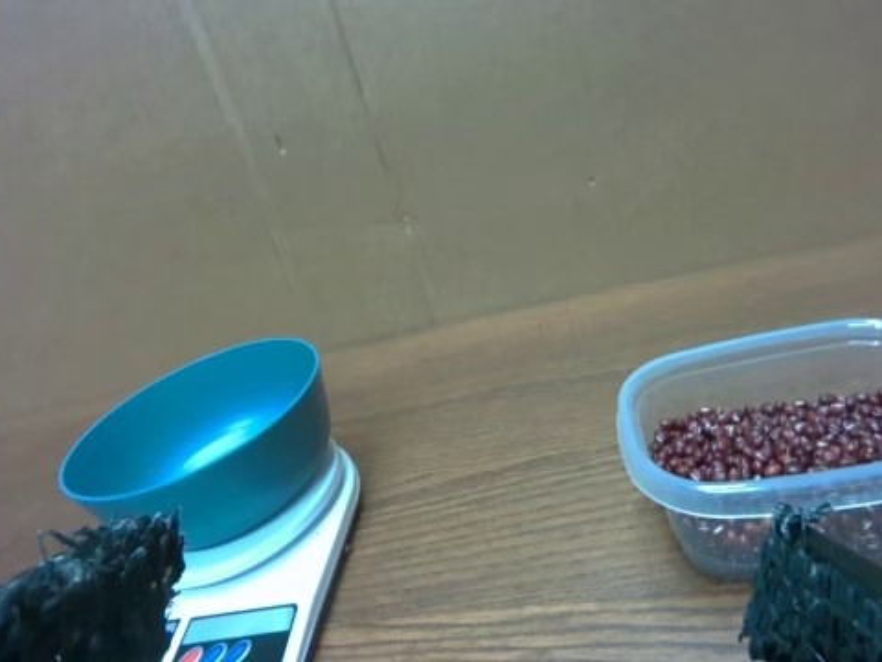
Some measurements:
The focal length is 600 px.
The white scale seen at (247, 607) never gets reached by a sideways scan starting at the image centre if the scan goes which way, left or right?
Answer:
right
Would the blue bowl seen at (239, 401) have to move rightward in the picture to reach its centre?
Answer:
yes
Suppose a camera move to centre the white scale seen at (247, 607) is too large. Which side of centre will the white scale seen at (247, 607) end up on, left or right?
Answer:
right
